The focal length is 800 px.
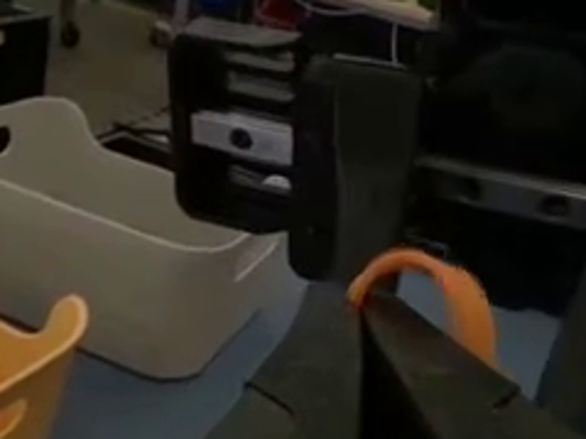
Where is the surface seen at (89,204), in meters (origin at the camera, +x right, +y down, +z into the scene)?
(-0.139, -0.010, 0.544)

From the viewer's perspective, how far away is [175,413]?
0.391 metres

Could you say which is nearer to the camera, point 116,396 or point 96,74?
point 116,396

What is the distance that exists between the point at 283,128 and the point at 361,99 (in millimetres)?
33

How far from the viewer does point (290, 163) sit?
0.653 ft

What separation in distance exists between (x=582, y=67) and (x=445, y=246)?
5.6 centimetres

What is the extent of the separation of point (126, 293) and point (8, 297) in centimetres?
7.7

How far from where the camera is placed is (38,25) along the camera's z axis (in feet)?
8.010

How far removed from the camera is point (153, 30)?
4172mm

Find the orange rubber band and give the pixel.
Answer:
(430, 290)

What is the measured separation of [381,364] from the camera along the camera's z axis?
8.6 cm

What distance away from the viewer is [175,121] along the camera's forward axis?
0.727 feet

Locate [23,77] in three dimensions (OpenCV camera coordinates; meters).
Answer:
(-0.830, -0.437, 2.424)

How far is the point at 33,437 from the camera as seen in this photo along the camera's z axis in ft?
0.985

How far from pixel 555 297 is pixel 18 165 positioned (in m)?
0.405

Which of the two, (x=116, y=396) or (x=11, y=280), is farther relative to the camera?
(x=11, y=280)

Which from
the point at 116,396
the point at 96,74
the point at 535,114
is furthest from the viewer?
the point at 96,74

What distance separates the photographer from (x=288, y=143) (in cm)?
20.8
